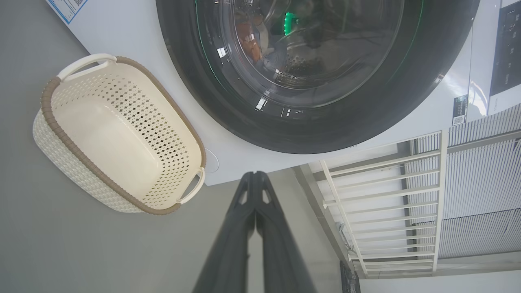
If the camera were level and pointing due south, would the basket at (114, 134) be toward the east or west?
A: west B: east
B: east
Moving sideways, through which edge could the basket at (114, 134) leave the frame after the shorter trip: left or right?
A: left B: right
A: left
